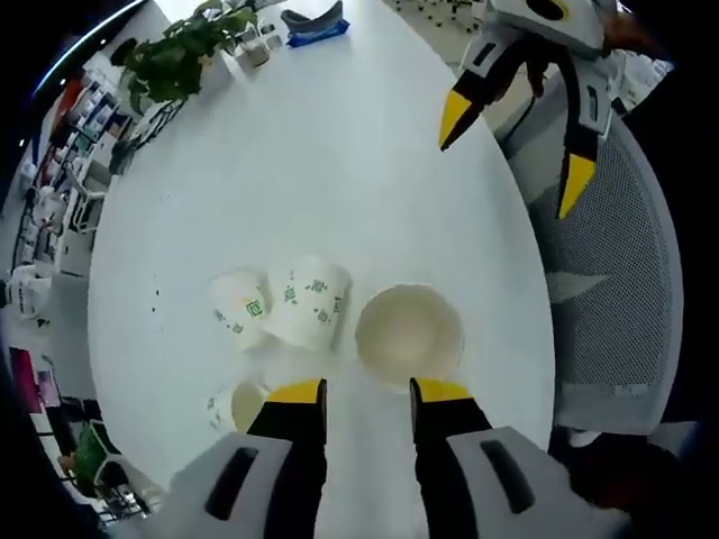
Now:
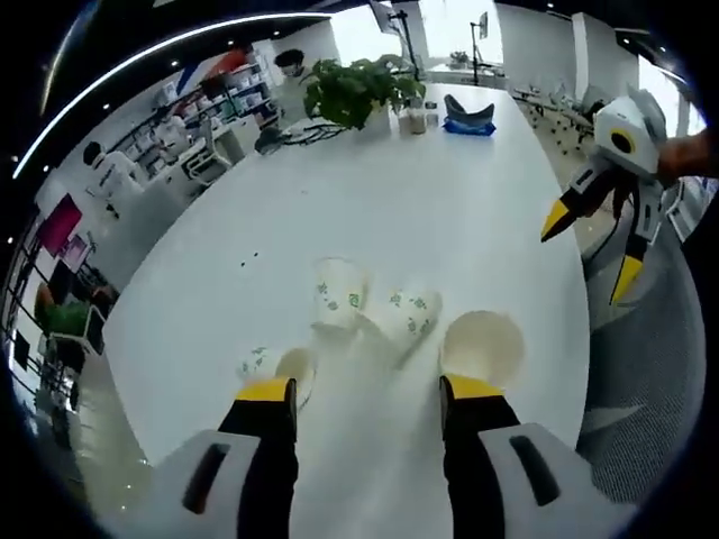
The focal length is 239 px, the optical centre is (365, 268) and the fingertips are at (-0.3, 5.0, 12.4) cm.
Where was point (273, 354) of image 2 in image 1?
[223, 404]
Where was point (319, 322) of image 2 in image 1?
[238, 352]
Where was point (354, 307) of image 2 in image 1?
[258, 316]
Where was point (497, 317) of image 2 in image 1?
[419, 290]
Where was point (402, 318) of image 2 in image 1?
[307, 314]
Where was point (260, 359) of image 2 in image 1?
[217, 414]
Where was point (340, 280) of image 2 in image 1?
[231, 298]
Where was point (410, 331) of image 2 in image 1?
[323, 323]
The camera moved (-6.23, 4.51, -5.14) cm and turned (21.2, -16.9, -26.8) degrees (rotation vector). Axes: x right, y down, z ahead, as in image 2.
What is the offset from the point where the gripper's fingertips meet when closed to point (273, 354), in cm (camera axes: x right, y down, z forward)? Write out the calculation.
Match in image 1: (223, 404)
Lens distortion: large, but it mostly cancels out here
Without the rotation = (223, 404) rotated by (-21.2, 16.9, 26.8) degrees = (215, 433)
Parallax in y = 433 - 354 = 79 px
Pixels from centre = 433 - 268 = 165 px
Depth = (focal length * move down - pixels from centre * move ahead) / parallax = (239 * 4.51 - 165 * (-5.14)) / 79 = (1077.89 - (-848.1)) / 79 = 1925.99 / 79 = 24.4 cm
Right of the camera: about -10.5 cm
Down from the camera: about 9.8 cm
From the fingertips = (right, down, depth) - fingertips = (-10.5, 9.8, 24.4) - (-0.3, 5.0, 12.4) = (-10.2, 4.8, 12.0) cm
Is that point where the fingertips would close? no
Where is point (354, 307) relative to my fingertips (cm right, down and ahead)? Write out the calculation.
Match in image 1: (258, 316)
Lens distortion: too large to triangulate
Depth: about 27.9 cm
Right of the camera = (x - centre x) * depth / focal length = (354 - 365) * 27.9 / 239 = -1.3 cm
Down from the camera = (y - centre y) * depth / focal length = (307 - 268) * 27.9 / 239 = 4.6 cm
From the fingertips = (right, down, depth) - fingertips = (-1.3, 4.6, 27.9) - (-0.3, 5.0, 12.4) = (-1.0, -0.4, 15.5) cm
Is that point where the fingertips would close? no
